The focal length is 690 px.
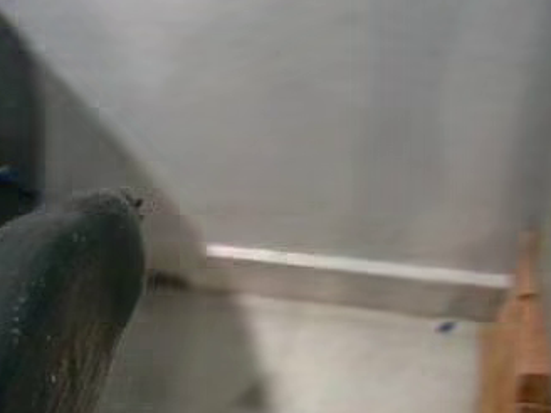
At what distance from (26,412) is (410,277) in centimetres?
86.5

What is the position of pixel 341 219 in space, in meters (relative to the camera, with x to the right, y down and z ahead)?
(0.084, 0.016, 0.864)

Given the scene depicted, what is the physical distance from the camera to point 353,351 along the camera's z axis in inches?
36.35

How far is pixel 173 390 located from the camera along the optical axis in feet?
2.977

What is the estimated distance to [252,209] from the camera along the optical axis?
881 mm

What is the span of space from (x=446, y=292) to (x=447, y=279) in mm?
26

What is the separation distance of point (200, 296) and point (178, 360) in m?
0.103

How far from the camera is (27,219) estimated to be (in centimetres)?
8.1

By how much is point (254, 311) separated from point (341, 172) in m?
0.272

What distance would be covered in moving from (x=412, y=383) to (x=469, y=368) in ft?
0.262

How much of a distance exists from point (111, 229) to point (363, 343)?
874mm

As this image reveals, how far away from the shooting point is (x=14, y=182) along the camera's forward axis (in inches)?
20.37

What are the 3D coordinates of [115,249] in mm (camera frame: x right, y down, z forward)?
(-21, 6, 91)

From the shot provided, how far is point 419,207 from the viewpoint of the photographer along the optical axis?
2.713 ft

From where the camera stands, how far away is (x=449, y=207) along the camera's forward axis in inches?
32.20

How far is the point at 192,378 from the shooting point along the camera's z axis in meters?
0.915

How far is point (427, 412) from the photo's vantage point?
0.863 m

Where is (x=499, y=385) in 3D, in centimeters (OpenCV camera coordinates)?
(26.9, 21.5, 80.8)
